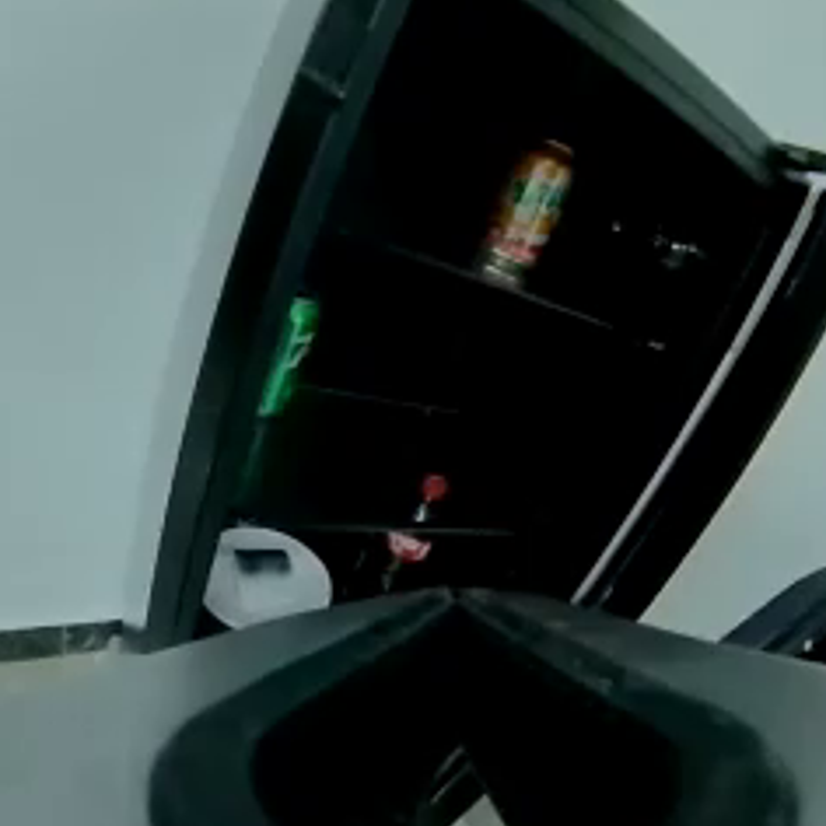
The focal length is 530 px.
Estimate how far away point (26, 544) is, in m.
0.556
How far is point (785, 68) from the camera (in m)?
0.644
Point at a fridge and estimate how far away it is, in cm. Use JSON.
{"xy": [425, 411], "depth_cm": 60.4}
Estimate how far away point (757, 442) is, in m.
0.380
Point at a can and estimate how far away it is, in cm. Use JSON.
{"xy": [526, 218], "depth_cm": 44.0}
